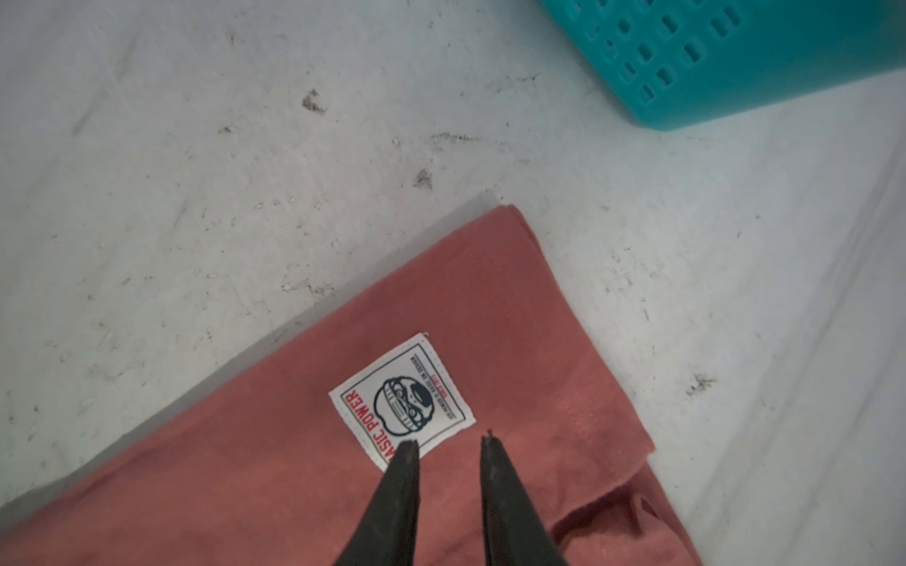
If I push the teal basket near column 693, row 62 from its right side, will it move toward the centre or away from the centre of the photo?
Toward the centre

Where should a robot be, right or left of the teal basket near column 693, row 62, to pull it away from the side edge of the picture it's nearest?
Left

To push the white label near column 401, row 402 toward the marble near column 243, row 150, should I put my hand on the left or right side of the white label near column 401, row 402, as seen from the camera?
Right

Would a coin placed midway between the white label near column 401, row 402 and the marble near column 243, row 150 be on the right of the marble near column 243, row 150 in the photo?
Yes

